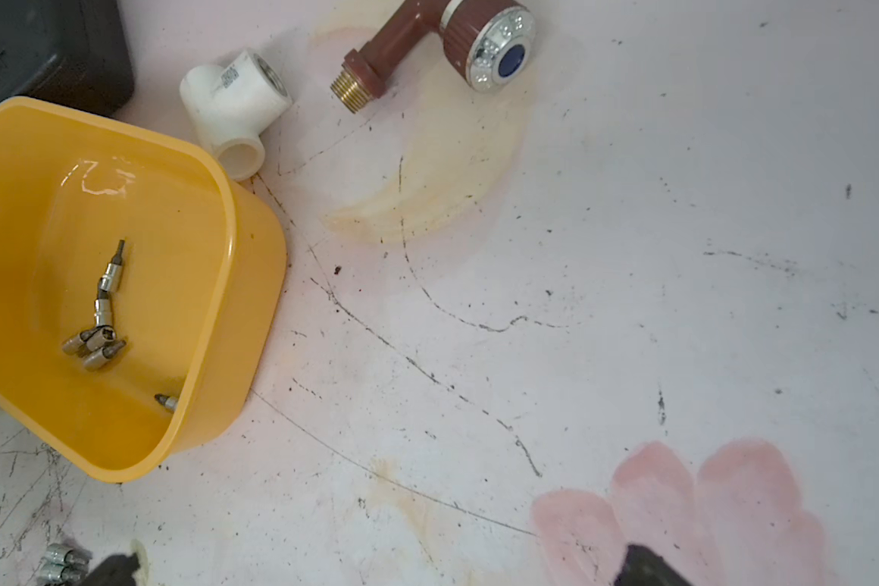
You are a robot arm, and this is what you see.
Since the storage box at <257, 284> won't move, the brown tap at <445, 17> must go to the left in the image to meet it.
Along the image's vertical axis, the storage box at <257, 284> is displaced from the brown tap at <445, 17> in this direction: down.
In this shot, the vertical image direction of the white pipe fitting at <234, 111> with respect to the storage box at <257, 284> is up.
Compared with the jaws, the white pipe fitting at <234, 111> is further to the left in the image.
